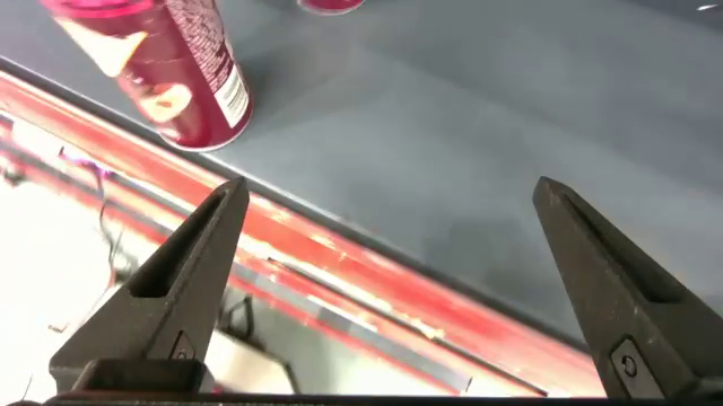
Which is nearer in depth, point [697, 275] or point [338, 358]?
point [697, 275]
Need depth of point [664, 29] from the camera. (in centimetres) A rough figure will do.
31 centimeters
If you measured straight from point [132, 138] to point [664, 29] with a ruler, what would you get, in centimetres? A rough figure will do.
42 centimeters
